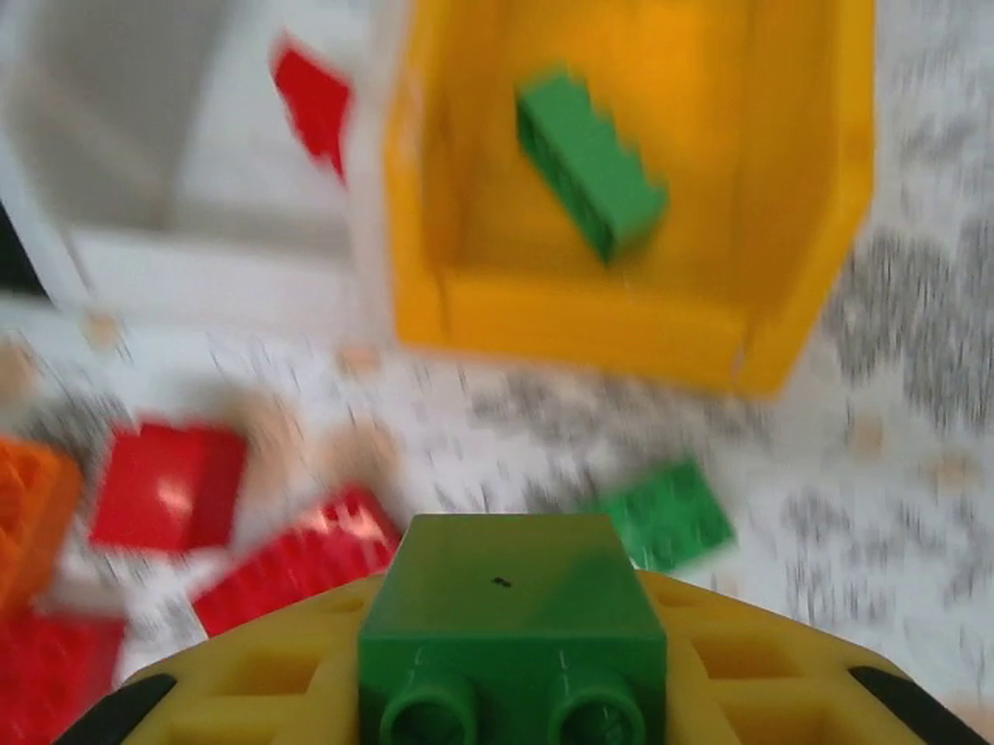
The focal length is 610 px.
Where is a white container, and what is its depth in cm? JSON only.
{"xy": [163, 193], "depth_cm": 23.5}
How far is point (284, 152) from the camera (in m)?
0.241
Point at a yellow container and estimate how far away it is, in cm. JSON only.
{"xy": [740, 100], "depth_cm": 23.4}
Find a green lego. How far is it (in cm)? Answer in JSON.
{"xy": [513, 632], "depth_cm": 6.5}
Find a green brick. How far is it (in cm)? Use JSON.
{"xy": [668, 519], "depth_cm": 18.7}
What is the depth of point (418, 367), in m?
0.222
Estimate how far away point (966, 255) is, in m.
0.219
